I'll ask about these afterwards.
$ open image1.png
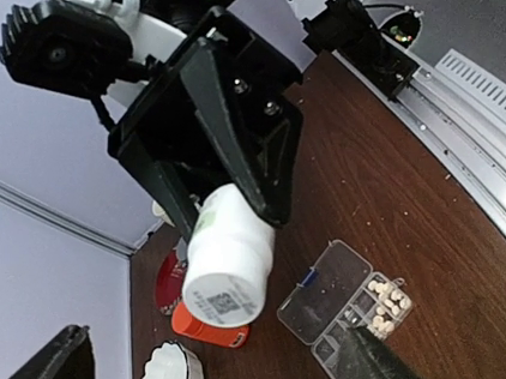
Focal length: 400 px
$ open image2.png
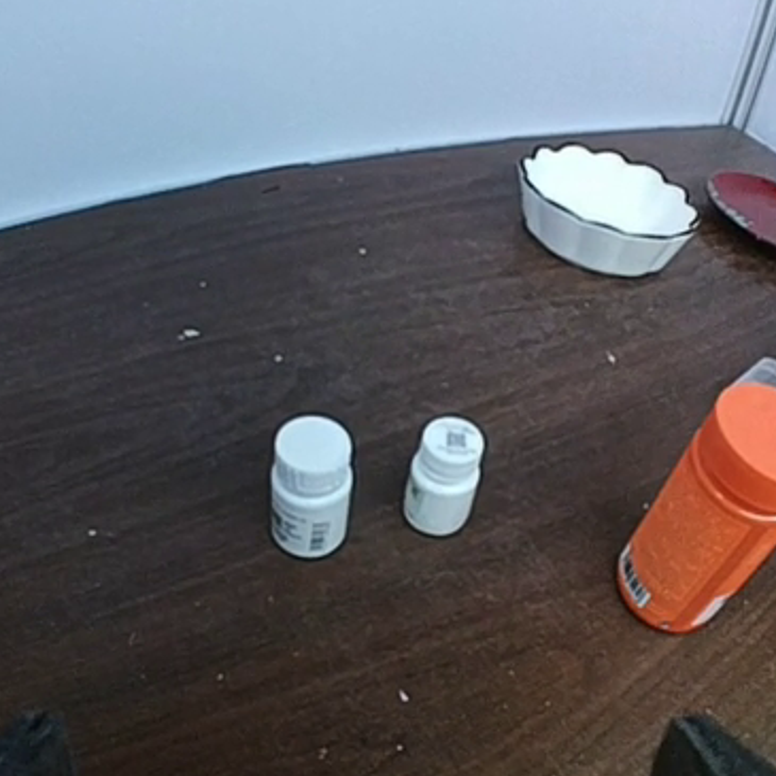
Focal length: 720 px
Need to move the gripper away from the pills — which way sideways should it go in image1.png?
Left
